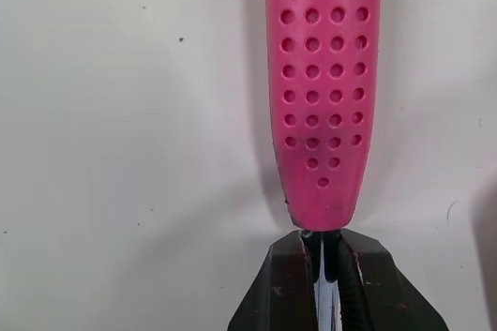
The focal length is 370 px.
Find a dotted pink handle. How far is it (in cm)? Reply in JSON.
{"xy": [322, 28], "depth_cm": 6.9}
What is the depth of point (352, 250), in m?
0.079
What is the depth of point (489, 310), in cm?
11.5
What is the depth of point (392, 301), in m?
0.067
